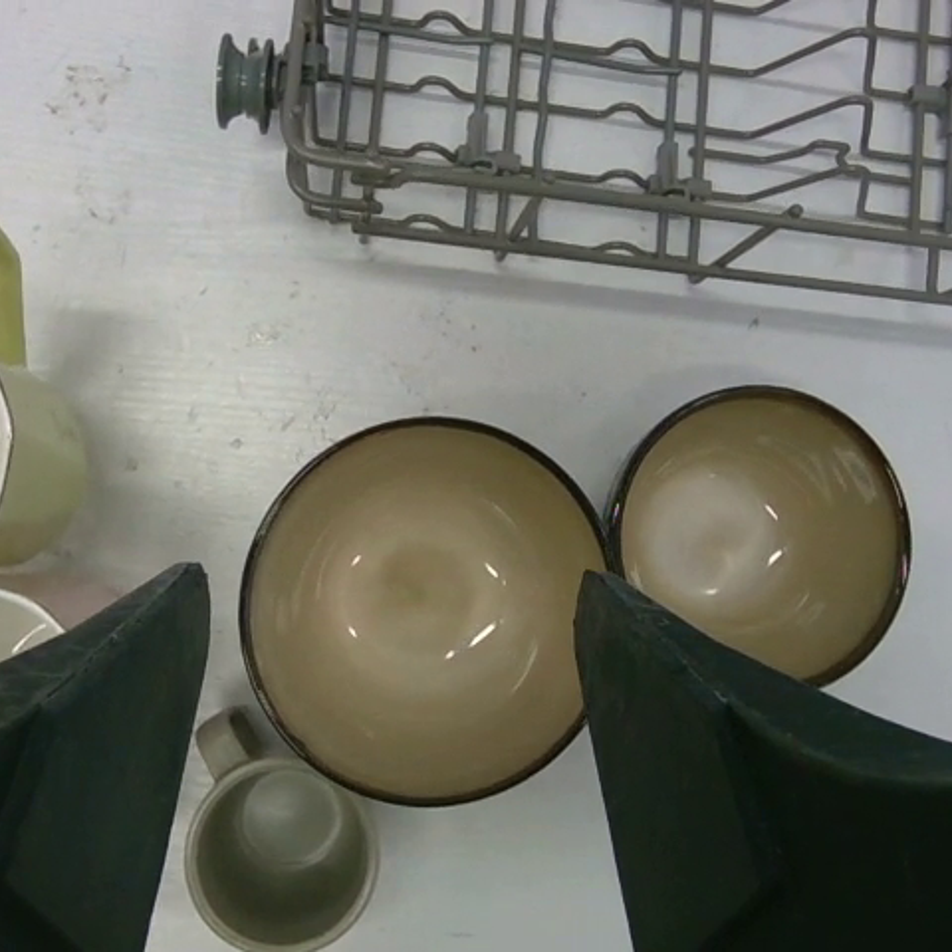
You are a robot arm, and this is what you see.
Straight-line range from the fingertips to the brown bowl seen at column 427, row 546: 19.4cm.
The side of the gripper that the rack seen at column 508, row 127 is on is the right.
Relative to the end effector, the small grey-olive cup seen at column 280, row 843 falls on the left.
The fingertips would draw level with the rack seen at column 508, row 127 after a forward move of 26.5cm.
